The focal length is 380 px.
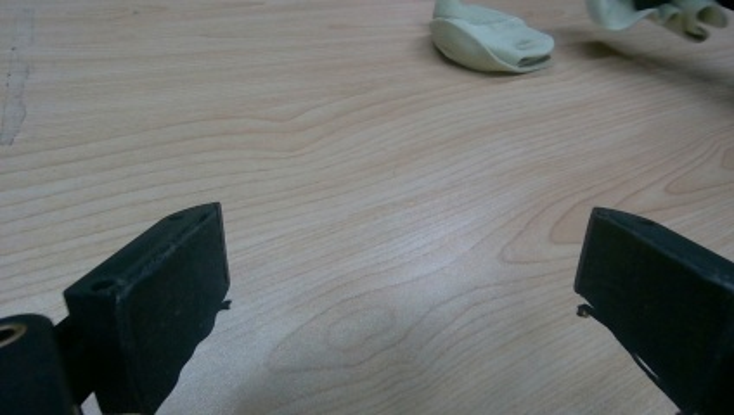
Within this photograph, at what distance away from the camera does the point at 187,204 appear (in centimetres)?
15.3

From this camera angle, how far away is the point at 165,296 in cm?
6.6

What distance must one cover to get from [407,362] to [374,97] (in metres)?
0.16

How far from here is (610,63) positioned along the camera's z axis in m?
0.31

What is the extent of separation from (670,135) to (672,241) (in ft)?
0.73

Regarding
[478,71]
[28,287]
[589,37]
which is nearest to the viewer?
[28,287]

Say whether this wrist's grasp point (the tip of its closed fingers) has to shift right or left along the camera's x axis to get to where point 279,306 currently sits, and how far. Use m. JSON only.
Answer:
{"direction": "left", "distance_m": 0.039}

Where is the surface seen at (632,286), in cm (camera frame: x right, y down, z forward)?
(5.4, 1.6, 7.6)

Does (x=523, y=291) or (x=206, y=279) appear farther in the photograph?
(x=523, y=291)

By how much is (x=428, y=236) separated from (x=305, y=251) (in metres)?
0.05

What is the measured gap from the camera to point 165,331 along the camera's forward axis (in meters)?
0.07

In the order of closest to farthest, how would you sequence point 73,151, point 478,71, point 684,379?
1. point 684,379
2. point 73,151
3. point 478,71

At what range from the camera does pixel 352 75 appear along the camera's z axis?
24.3cm

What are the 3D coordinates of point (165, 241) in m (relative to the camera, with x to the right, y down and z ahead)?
(-0.038, 0.006, 0.070)

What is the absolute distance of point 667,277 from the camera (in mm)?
68

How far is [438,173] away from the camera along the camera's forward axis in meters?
0.18

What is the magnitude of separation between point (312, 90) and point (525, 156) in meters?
0.13

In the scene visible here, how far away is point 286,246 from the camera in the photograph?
14.5 cm

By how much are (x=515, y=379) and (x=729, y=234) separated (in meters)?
0.15

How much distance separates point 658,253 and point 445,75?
213 millimetres

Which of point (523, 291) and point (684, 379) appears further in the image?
point (523, 291)

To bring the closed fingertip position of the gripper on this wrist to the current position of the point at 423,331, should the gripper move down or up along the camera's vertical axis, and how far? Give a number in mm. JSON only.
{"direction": "down", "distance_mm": 35}

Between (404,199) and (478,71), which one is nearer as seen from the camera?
(404,199)

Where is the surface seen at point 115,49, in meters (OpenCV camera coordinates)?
(-0.156, -0.098, 0.230)

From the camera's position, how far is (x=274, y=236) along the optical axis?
14.8cm

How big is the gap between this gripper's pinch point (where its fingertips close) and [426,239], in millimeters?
46

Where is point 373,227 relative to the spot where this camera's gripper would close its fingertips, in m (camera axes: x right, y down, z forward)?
(-0.007, 0.001, 0.044)
